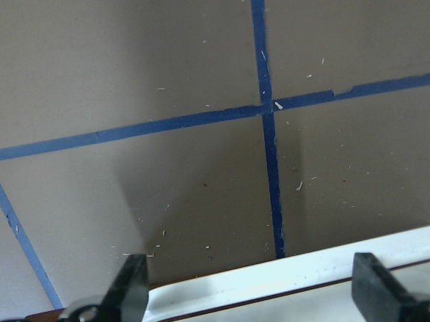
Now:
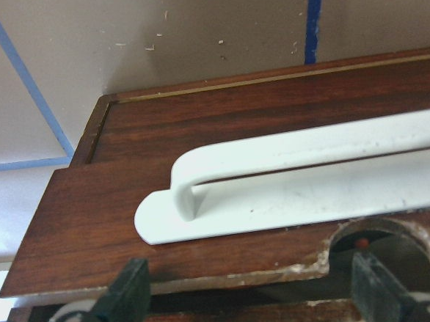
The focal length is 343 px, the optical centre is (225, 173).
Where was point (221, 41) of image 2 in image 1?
[207, 247]
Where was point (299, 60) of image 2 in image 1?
[271, 255]
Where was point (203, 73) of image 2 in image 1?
[194, 270]
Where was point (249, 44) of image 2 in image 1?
[230, 247]
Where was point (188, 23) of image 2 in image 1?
[181, 237]
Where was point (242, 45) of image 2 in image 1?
[224, 248]
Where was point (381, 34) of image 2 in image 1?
[333, 233]
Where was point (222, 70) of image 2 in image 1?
[210, 266]
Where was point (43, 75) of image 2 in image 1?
[60, 279]
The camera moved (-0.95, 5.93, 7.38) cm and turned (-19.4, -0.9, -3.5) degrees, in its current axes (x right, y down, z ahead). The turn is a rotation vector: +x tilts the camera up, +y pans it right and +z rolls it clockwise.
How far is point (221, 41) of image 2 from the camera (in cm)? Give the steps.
Same point in image 1: (207, 247)
Lens distortion: small
Corrected for the turn = (207, 247) rotated by (19.4, 0.9, 3.5) degrees = (212, 129)
Parallax in y = 129 - 41 = 88 px
Pixels from centre = 129 - 173 = -44 px
Depth = (focal length * move down - pixels from centre * move ahead) / parallax = (343 * 5.93 - (-44) * 7.38) / 88 = (2033.99 - (-324.72)) / 88 = 2358.71 / 88 = 26.8 cm
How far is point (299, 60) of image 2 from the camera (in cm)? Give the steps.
Same point in image 1: (271, 255)
Lens distortion: small
Corrected for the turn = (271, 255) rotated by (19.4, 0.9, 3.5) degrees = (274, 140)
Parallax in y = 140 - 60 = 80 px
Pixels from centre = 140 - 173 = -33 px
Depth = (focal length * move down - pixels from centre * move ahead) / parallax = (343 * 5.93 - (-33) * 7.38) / 80 = (2033.99 - (-243.54)) / 80 = 2277.53 / 80 = 28.5 cm
